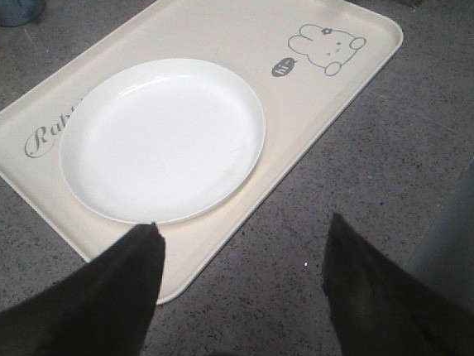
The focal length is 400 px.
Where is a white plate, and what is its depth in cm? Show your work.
Location: (163, 141)
Edges: (61, 141), (263, 141)
Apparent size = 263 - 61 = 202 px
Real size ~ 18.2 cm
Distance from the camera = focal length * real size / apparent size = 400 * 18.2 / 202 = 36.0 cm
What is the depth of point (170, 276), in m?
0.31
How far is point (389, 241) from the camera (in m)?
0.31
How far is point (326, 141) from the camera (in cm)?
36.9
